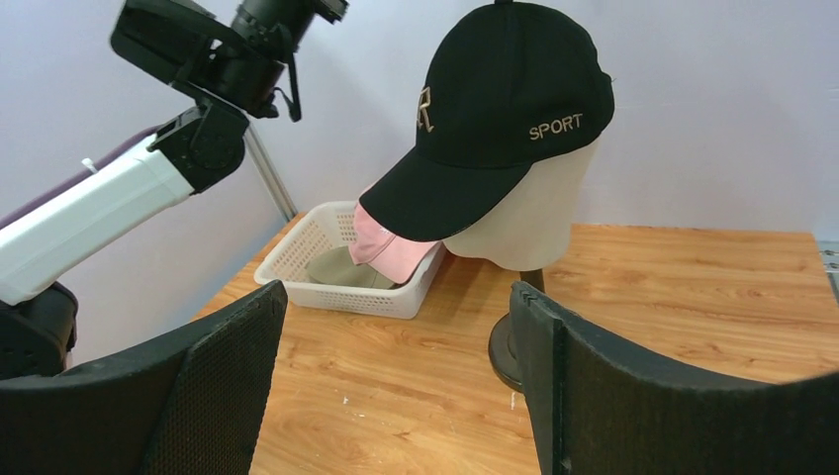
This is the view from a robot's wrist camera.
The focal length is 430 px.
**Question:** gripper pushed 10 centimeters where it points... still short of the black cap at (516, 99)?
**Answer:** yes

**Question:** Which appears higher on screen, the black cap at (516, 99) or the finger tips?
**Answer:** the black cap at (516, 99)

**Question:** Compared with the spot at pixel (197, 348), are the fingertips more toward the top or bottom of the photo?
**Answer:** top

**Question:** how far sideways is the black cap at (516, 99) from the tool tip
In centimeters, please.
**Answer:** right 8.5 centimeters

